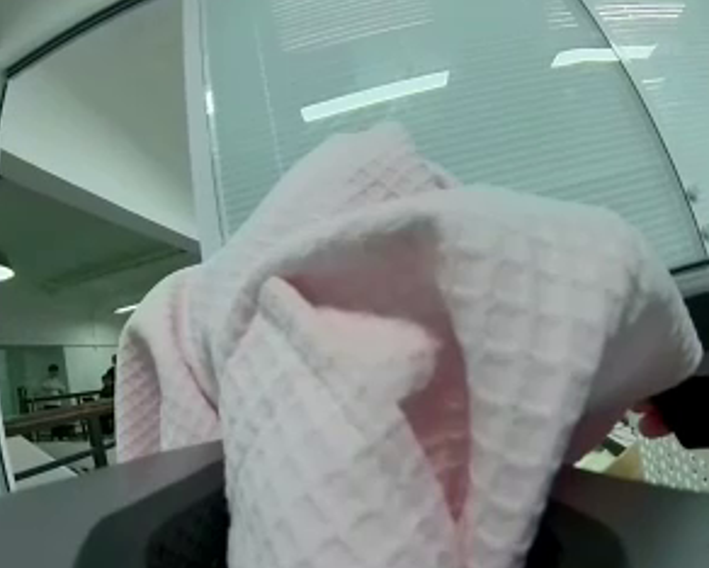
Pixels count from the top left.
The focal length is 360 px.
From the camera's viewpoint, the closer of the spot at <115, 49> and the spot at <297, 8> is the spot at <297, 8>.
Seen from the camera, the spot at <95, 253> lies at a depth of 282 cm.
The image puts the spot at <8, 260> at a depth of 232 cm.
